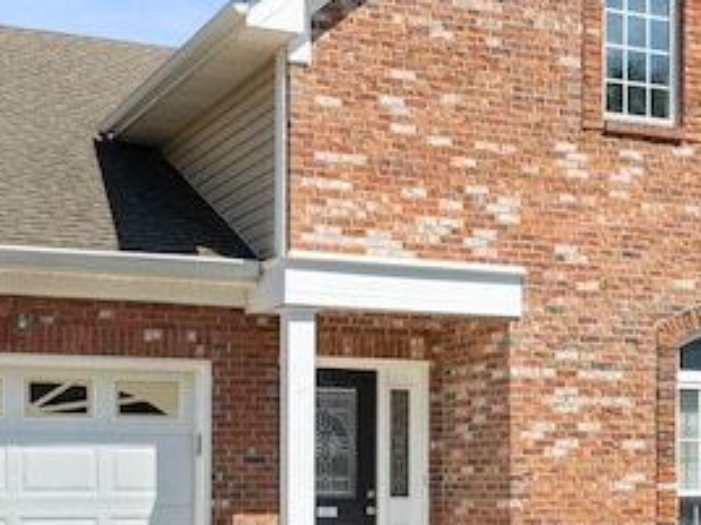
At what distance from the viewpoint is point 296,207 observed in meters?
12.9

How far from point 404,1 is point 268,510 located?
4.63 meters

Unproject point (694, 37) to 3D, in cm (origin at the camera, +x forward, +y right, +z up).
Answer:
(1461, 329, 215)

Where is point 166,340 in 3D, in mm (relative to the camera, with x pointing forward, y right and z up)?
(13284, -1589, -676)

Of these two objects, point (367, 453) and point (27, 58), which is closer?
point (367, 453)

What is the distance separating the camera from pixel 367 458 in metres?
14.6

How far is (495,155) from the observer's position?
13.7 m

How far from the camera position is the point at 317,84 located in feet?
42.8

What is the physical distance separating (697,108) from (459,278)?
3144 millimetres

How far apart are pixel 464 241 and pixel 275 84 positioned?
215 cm

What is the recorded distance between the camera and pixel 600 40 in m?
14.2

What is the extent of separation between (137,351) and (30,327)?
3.09ft

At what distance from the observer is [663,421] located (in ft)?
46.4

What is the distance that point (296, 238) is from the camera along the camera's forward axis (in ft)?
42.1

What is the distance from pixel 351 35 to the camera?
13206mm

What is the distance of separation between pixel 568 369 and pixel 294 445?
274 cm

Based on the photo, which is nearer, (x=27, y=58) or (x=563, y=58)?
(x=563, y=58)

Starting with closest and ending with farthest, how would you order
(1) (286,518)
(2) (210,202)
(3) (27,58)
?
(1) (286,518) → (2) (210,202) → (3) (27,58)

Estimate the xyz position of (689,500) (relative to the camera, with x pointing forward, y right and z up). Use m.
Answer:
(14.31, 3.16, -2.22)

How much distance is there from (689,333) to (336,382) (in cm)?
335

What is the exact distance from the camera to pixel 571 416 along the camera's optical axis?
13764 mm

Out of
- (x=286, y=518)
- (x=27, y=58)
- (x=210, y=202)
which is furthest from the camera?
(x=27, y=58)

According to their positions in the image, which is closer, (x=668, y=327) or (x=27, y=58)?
(x=668, y=327)
